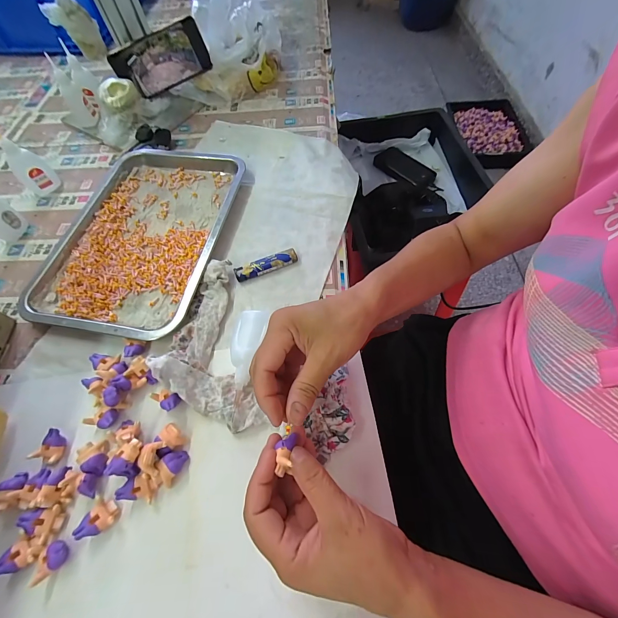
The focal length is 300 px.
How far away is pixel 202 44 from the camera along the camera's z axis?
1.791 ft

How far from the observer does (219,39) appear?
0.56 meters

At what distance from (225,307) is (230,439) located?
5.68 inches

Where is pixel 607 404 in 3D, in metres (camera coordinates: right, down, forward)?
(0.179, 0.057, 0.183)

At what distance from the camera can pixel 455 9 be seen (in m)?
1.94

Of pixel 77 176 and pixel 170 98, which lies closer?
pixel 77 176

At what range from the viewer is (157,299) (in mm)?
371

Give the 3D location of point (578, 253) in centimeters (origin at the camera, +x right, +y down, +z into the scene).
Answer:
(18.6, -3.9, 21.0)

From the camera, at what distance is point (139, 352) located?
333mm

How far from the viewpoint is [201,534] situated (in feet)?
0.85

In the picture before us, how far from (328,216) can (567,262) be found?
275 mm

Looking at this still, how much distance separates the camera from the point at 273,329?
236mm

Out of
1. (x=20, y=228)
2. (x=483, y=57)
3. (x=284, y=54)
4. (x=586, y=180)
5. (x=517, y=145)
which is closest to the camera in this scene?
(x=586, y=180)

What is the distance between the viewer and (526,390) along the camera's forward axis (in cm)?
27.4

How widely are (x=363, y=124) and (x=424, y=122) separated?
154 millimetres

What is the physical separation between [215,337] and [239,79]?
0.51m

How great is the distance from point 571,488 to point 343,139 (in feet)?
2.60

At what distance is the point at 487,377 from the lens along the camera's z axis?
307 mm

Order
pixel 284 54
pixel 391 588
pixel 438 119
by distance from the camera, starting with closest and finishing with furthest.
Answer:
pixel 391 588 < pixel 284 54 < pixel 438 119

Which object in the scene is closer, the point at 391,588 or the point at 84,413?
the point at 391,588

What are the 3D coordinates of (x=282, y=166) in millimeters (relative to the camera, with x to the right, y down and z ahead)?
(-43, -227, 477)

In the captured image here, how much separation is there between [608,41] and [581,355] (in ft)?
5.13

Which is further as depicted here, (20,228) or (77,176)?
(77,176)
